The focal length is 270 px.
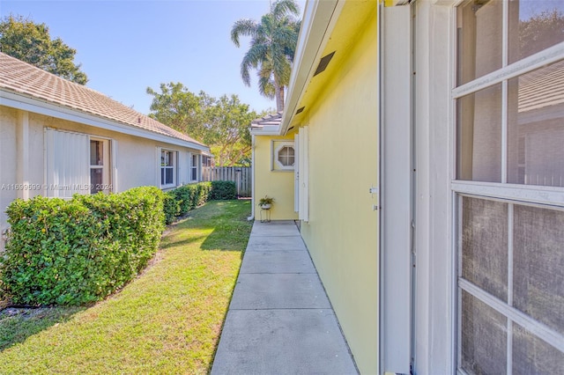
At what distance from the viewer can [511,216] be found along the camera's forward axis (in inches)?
39.0

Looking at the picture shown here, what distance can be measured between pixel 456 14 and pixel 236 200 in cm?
1461

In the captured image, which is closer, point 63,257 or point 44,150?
point 63,257

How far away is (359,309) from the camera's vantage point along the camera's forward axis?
2.42 metres

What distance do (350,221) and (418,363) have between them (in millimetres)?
1431

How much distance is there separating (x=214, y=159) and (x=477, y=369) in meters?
29.8

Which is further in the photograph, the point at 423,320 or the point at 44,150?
the point at 44,150

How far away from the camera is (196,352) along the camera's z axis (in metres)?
2.70

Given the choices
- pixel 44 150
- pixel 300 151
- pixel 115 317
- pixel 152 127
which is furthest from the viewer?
pixel 152 127

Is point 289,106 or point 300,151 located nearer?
point 289,106

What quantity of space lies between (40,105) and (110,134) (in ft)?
8.07

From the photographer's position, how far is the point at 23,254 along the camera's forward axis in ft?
11.6

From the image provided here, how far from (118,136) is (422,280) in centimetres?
807

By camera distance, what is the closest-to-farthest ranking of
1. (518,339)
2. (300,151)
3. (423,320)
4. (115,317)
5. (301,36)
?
(518,339) < (423,320) < (301,36) < (115,317) < (300,151)

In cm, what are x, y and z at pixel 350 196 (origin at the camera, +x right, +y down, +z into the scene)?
(68, 9, 274)

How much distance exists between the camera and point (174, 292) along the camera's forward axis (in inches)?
156

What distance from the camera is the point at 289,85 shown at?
4.21m

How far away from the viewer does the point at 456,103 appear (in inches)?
48.7

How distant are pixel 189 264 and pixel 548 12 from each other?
535 centimetres

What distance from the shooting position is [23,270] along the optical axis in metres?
3.54

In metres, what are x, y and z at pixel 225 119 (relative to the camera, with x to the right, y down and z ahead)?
(-4.91, -5.90, 23.70)

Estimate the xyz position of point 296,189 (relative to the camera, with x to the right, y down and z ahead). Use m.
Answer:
(0.38, 0.06, 7.25)

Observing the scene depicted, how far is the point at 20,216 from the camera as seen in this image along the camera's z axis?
140 inches
